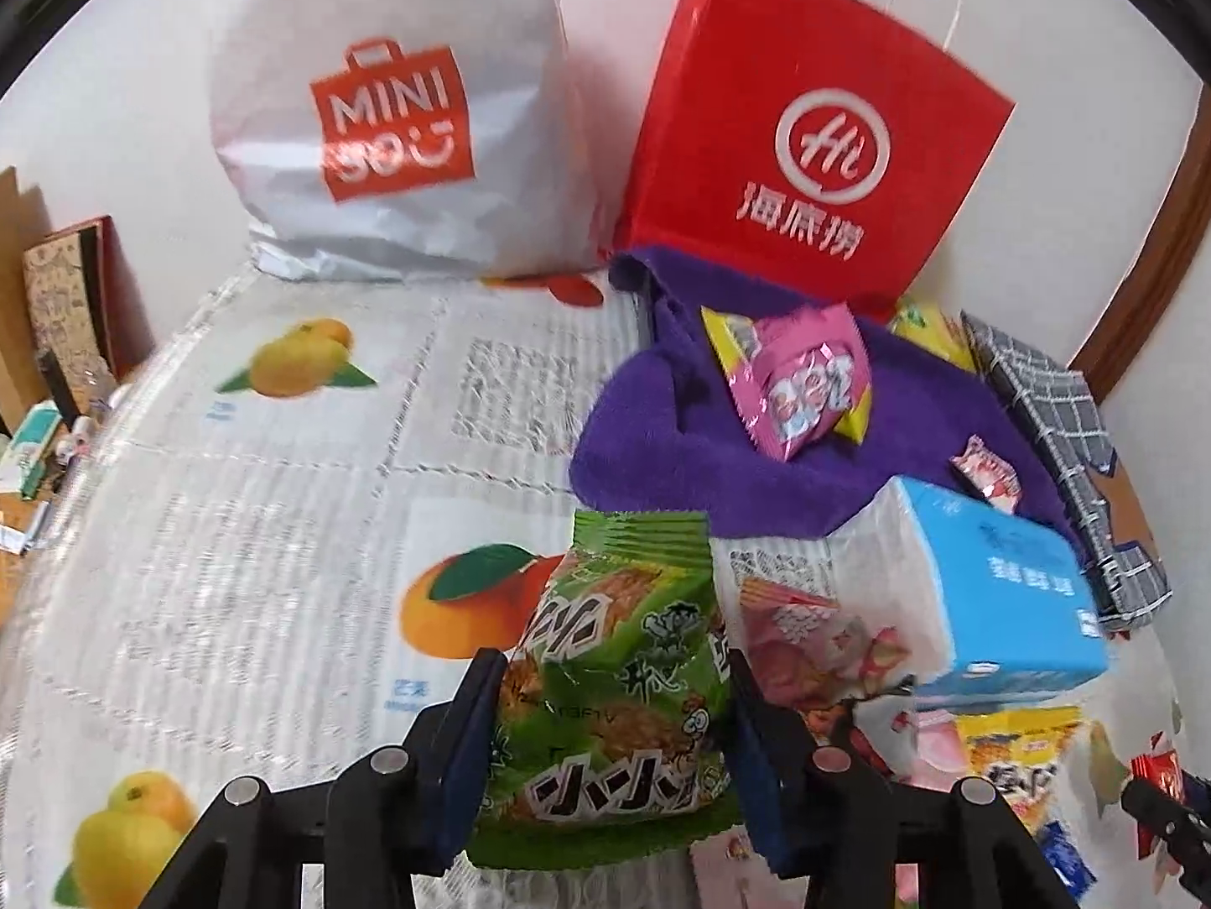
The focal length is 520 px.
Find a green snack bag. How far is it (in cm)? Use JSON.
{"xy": [618, 685], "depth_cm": 9.1}
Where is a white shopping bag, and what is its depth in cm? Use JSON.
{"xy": [390, 115], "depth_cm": 19.3}
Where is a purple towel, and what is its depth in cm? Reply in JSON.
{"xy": [701, 450], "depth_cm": 19.5}
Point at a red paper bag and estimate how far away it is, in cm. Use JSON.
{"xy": [810, 140], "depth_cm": 24.8}
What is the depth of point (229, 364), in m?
0.211
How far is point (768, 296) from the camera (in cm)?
33.6
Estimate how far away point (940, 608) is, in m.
0.153
